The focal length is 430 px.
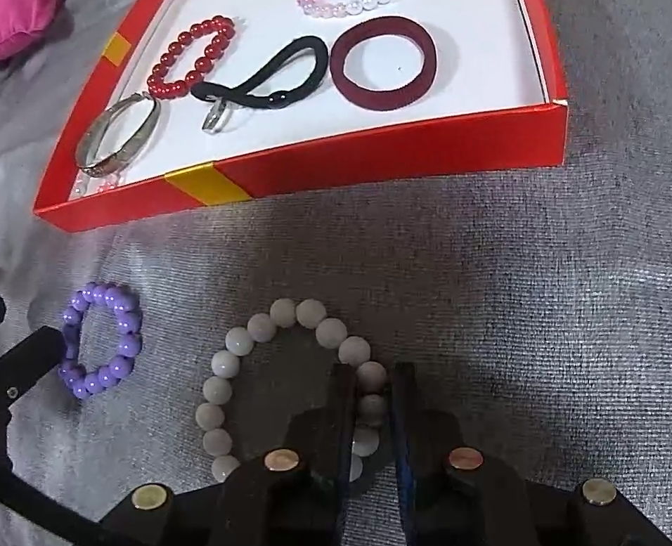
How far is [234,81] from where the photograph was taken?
20.1cm

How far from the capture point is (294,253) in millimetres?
151

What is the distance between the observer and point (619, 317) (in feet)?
0.337

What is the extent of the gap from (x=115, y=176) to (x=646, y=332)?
0.251m

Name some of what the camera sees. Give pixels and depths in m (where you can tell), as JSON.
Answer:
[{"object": "white bead bracelet", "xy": [248, 372]}, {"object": "dark red band", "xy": [385, 63]}, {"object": "purple bead bracelet", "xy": [104, 348]}, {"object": "red box", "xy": [361, 169], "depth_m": 0.141}]

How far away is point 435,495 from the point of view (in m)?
0.071

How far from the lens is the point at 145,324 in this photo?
0.167m

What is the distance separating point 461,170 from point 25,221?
0.288 metres

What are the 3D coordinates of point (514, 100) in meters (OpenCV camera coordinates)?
(0.063, -0.062, 0.136)

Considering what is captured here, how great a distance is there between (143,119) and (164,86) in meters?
0.023

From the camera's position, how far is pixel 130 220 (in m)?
0.195

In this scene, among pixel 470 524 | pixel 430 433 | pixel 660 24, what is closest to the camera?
pixel 470 524

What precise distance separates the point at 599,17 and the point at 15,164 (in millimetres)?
436

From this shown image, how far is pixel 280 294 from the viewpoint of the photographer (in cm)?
14.6

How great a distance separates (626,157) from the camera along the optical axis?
11.8cm

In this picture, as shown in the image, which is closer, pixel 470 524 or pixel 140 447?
pixel 470 524

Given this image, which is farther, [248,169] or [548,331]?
[248,169]

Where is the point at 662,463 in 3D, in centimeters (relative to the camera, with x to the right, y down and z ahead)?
(8.8, 5.3, 8.4)
